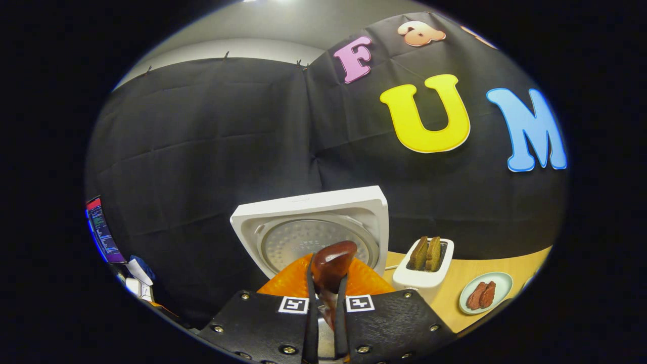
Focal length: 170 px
- Please tell me the depth of point (327, 252) as seen from the camera. I need it in centimeters. Answer in JSON.
- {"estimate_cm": 10.3}
- Tell me the distance between point (421, 227) and the toaster at pixel (423, 270). I need it in centimeters. Answer in JSON.
- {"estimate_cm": 27.3}
- I want to know how far the toaster at pixel (423, 270) is from the camera. I need it in centimeters. Answer in JSON.
- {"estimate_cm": 26.5}
